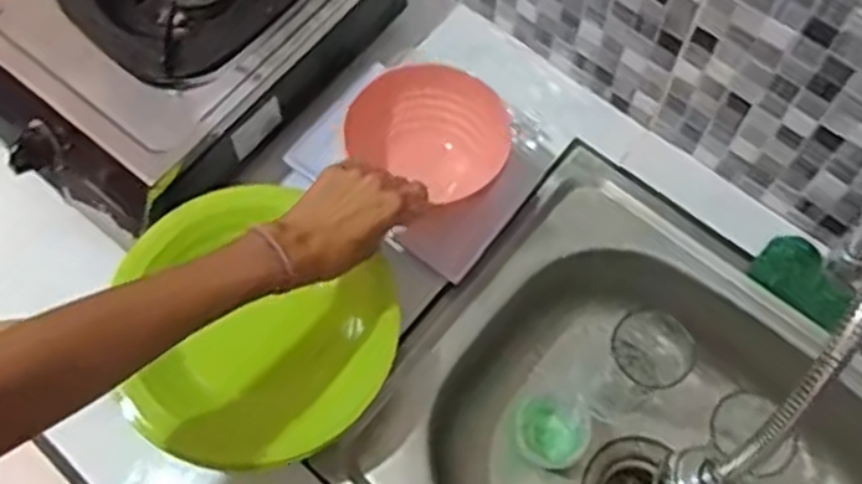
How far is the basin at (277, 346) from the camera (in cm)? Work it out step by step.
Opposite edges: (111, 284), (395, 284)
Actual size ≈ 23.3 cm
Apparent size = 395 - 111 = 284 px
Focal length ≈ 850 px
Depth = focal length · actual size / apparent size = 850 · 23.3 / 284 = 69.7 cm
